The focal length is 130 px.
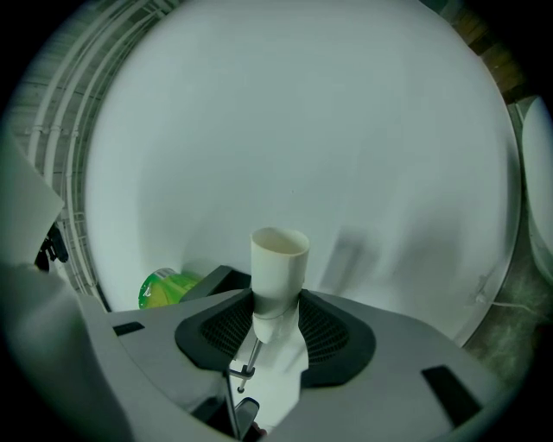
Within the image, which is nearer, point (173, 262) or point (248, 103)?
point (248, 103)

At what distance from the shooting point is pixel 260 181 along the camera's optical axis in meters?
0.145

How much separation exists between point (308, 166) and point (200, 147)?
14.7 centimetres

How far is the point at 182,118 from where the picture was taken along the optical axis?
14.6cm

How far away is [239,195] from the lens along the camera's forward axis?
152mm

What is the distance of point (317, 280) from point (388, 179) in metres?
0.147

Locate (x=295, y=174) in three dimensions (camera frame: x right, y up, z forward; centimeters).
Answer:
(2.0, 5.2, 13.6)

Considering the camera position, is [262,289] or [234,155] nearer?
[262,289]

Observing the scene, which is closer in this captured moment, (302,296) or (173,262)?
(302,296)

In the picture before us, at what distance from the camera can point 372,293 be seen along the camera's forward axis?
14.2 centimetres

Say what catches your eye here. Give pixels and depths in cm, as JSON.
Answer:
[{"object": "empty tube", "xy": [280, 268], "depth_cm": 7.2}]

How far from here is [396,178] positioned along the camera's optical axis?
0.374 feet

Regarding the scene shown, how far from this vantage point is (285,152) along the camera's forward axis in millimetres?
133

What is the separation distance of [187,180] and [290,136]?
0.497ft

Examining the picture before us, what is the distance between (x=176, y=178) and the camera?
0.165m

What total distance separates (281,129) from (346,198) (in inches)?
4.18

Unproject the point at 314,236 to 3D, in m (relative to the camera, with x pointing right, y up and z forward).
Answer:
(0.042, -0.016, 0.145)

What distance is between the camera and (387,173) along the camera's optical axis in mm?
115
